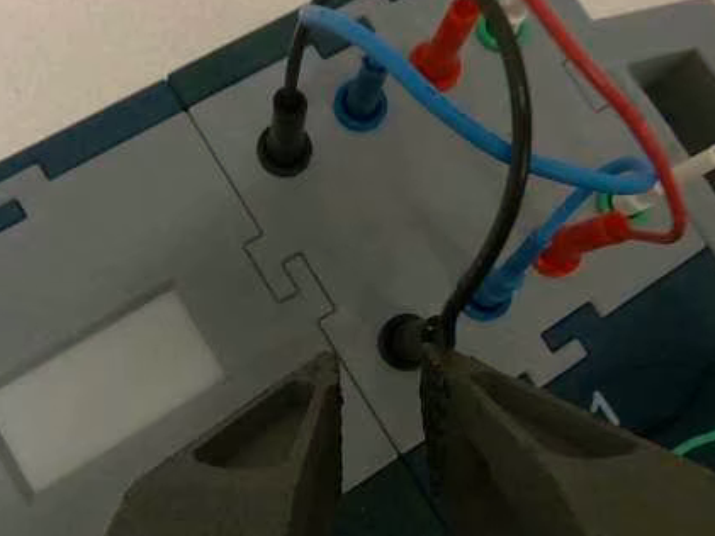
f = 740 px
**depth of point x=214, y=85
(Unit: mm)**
181mm.

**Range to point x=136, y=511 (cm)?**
7.7cm.

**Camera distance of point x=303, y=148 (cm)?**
17.5cm.

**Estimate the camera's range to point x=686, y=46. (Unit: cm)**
20.5cm.

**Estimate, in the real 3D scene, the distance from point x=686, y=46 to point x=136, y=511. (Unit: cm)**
19.2cm.

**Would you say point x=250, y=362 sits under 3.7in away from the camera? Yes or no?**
No.

